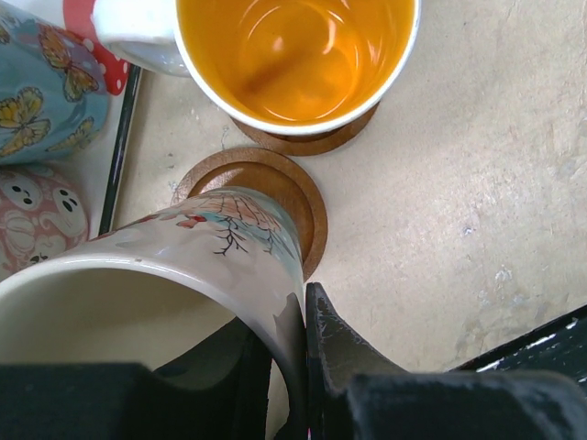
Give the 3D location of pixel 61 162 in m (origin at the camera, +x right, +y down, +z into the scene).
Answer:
(-0.155, -0.038, 0.270)

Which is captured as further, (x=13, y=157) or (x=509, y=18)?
(x=509, y=18)

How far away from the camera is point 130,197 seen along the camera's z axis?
28.4 cm

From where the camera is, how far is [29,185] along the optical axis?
0.24 metres

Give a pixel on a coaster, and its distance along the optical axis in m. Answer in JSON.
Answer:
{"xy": [271, 178], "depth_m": 0.266}

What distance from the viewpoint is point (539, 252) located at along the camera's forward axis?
0.28m

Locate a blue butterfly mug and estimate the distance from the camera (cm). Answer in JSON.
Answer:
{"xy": [29, 101], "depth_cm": 19.1}

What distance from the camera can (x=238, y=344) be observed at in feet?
0.29

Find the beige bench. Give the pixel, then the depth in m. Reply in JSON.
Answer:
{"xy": [515, 183], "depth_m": 0.271}

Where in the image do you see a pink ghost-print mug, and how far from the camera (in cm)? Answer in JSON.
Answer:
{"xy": [0, 220], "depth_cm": 20.3}

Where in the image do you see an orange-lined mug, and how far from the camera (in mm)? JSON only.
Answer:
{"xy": [295, 54], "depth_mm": 245}

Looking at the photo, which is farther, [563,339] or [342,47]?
[563,339]

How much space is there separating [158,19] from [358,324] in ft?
0.77

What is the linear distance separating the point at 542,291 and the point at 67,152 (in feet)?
1.13

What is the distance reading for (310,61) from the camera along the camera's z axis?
24.6 centimetres

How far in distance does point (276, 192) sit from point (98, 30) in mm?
138

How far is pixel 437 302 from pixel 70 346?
242mm

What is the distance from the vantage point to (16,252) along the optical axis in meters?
0.21

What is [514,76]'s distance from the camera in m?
0.26

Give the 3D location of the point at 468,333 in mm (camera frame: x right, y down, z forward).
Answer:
(135, 87, 295)

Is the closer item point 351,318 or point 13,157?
point 13,157

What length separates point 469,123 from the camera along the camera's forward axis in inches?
10.39
